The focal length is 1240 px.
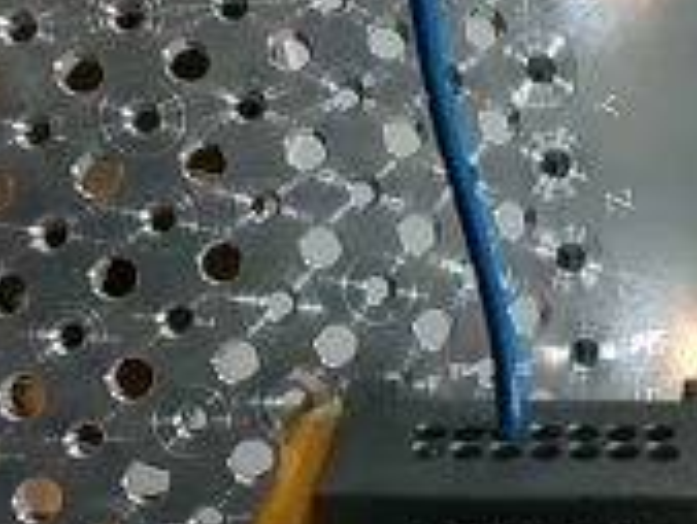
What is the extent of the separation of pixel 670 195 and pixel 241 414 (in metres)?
0.099

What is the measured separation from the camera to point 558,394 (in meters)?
0.253

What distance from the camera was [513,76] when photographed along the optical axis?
255 mm

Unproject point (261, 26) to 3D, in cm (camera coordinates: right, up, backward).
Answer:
(-1.7, 4.7, -25.3)

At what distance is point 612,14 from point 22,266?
0.421ft

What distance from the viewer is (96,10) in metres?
0.251

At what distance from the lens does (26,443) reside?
0.812ft

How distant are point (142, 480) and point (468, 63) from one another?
4.14 inches

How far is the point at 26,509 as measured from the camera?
0.812 feet

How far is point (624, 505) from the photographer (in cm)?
10.0

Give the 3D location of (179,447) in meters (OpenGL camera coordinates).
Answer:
(-0.033, -0.036, -0.249)

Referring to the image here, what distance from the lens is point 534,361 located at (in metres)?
0.253

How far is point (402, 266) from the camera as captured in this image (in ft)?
0.827

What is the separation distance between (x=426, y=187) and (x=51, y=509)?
3.75 inches
